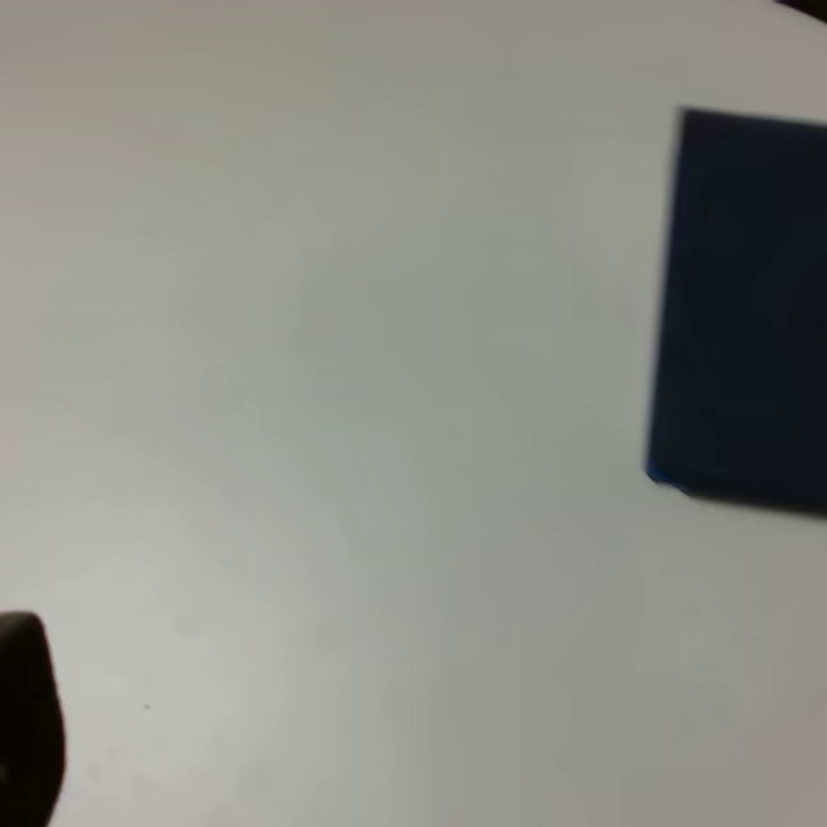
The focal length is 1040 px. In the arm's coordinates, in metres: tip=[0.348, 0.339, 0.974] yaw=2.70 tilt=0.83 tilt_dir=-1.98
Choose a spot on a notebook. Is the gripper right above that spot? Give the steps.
Notebook: pixel (812, 310)
Spot straight below the gripper: (488, 816)
Gap right in the image: about 0.126 m
Gap up in the image: about 0.177 m
Image right, in the arm's axes = (cos(yaw), sin(yaw)) = (cos(2.70), sin(2.70)) = (-0.904, 0.427)
Image up, in the arm's axes = (-sin(yaw), cos(yaw)) = (-0.427, -0.904)
Move = gap right * image right + gap up * image up = 0.126 * (-0.904, 0.427) + 0.177 * (-0.427, -0.904) = (-0.189, -0.106) m
New position = tip + move = (0.348, 0.339) + (-0.189, -0.106) = (0.159, 0.233) m
Distance to move = sqrt((-0.189)^2 + (-0.106)^2) = 0.217 m
Lined up (within 0.02 m)? 0.217 >= 0.02, so no
